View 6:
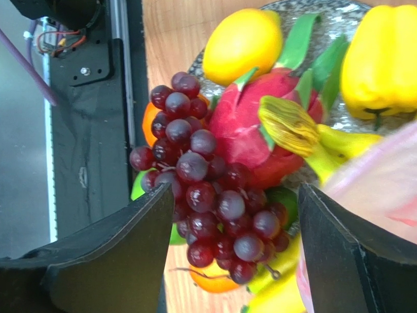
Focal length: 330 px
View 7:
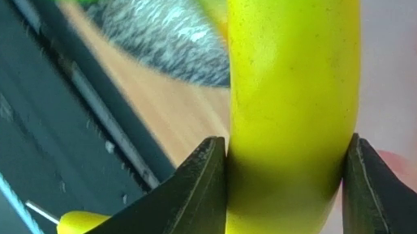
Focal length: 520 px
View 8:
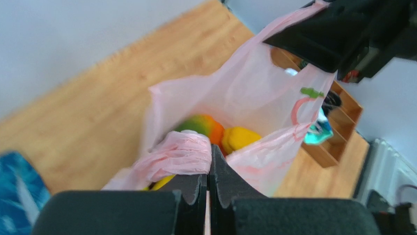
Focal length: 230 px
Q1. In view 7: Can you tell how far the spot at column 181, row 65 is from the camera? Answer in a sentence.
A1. The depth is 36.1 cm.

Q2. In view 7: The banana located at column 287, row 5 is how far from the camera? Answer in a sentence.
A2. The banana located at column 287, row 5 sits about 10.8 cm away.

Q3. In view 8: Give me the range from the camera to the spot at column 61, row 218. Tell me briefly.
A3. Around 3.1 cm.

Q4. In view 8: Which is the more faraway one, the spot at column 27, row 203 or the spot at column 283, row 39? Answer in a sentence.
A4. That's the spot at column 27, row 203.

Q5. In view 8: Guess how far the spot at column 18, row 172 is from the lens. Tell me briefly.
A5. Estimated at 36.7 cm.

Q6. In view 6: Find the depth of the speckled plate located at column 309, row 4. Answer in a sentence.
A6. That's 32.2 cm.

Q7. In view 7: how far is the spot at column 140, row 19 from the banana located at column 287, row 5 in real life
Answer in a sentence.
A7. It comes to 27.3 cm.

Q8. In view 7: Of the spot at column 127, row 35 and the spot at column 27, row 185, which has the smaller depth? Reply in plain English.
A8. The spot at column 127, row 35, by the look of it.

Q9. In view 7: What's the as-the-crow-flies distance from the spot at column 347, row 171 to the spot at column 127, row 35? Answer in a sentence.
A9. It's about 27.2 cm.

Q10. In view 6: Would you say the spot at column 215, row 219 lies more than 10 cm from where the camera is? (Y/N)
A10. Y.

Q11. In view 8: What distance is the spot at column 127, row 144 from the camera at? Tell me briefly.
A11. Approximately 46.2 cm.

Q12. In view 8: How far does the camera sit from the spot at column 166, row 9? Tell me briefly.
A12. About 57.9 cm from the camera.

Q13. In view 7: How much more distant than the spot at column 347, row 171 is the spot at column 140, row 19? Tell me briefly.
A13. Looks like 24.5 cm.

